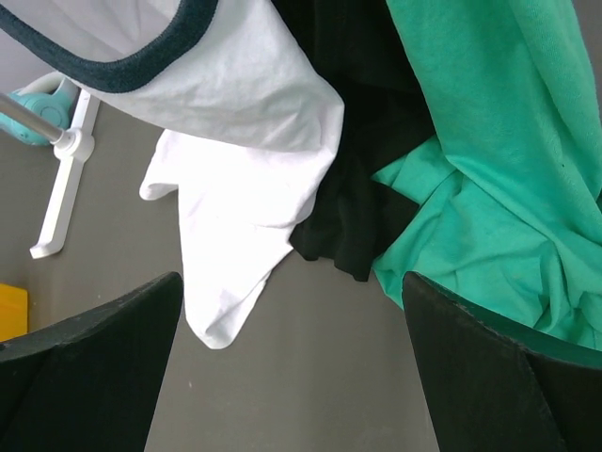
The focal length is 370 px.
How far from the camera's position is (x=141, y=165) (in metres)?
0.513

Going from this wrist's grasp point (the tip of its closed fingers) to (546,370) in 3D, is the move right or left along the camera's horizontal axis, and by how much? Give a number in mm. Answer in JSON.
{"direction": "right", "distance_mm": 46}

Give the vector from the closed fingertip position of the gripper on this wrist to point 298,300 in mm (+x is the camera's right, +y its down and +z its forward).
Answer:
(2, 47, 196)

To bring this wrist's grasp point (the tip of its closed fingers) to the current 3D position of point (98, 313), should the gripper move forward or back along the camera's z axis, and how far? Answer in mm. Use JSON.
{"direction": "back", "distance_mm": 51}

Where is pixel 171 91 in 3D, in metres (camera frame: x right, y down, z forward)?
(-0.060, -0.063, 0.169)

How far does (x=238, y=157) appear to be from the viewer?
0.349 m

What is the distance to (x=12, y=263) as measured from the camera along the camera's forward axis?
0.568 metres

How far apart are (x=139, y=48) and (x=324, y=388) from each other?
275 mm

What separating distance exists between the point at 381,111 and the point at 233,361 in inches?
10.22

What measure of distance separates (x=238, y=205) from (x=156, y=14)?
0.210m

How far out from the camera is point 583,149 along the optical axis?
18.9 cm

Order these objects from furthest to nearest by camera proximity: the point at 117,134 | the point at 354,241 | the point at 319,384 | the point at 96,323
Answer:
the point at 117,134 > the point at 319,384 > the point at 354,241 > the point at 96,323

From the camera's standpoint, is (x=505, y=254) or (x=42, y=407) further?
(x=505, y=254)

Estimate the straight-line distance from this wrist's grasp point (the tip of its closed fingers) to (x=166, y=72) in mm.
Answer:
107

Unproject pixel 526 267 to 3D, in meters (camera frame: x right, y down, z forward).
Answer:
(0.145, 0.025, 0.235)

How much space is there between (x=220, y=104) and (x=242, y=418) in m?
0.276

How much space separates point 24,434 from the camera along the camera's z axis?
65mm

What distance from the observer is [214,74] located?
0.172m

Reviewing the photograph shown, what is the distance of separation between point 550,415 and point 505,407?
0.014m

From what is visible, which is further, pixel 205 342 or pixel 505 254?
pixel 205 342

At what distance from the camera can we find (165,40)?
0.152 metres

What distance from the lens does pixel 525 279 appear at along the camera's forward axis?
23.7 centimetres

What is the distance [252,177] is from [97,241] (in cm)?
29.0

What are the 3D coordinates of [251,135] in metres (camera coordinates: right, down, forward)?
(-0.029, -0.055, 0.217)

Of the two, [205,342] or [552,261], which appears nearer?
[552,261]

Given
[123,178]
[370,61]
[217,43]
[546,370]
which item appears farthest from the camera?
[123,178]

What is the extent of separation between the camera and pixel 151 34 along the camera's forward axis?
154 mm
